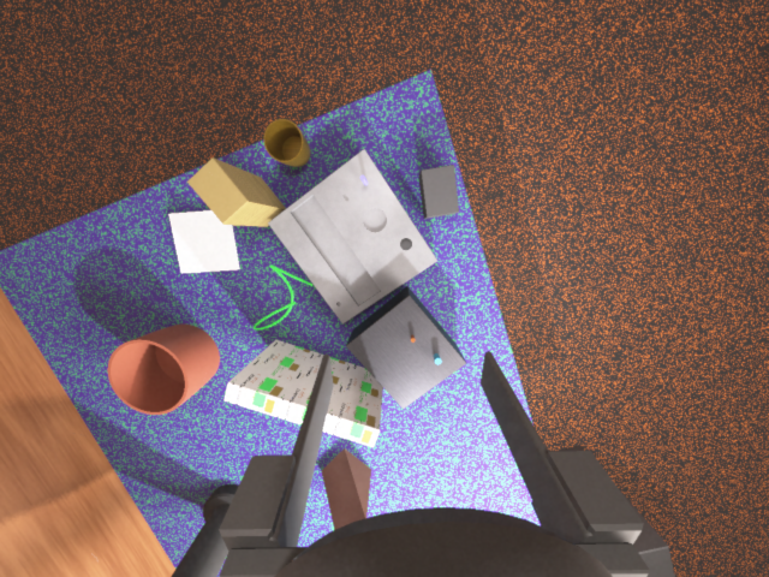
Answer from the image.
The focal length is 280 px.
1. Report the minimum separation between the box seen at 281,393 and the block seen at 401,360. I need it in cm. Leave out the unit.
1
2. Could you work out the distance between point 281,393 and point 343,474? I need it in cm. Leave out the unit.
22
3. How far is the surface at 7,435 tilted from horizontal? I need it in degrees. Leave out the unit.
90
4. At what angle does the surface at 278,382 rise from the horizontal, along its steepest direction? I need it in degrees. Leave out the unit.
90
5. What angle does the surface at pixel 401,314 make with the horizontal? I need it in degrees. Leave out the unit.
0
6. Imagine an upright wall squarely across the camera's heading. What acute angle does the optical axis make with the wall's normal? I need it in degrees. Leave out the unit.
78
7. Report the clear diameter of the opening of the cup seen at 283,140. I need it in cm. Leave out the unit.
4
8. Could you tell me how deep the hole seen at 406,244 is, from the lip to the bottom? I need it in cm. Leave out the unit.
1
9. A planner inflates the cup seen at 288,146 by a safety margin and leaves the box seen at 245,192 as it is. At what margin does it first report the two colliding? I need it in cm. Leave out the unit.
4
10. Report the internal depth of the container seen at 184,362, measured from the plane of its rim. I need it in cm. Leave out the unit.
7
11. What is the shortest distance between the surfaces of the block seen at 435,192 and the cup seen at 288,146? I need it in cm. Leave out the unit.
14
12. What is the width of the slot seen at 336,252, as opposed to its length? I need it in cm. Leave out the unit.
4
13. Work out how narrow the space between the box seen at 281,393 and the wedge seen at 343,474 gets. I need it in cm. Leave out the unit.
12
